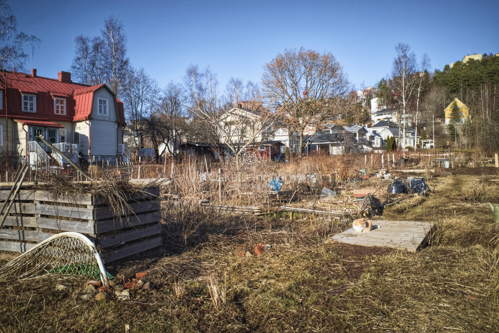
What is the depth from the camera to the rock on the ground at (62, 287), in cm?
358.4
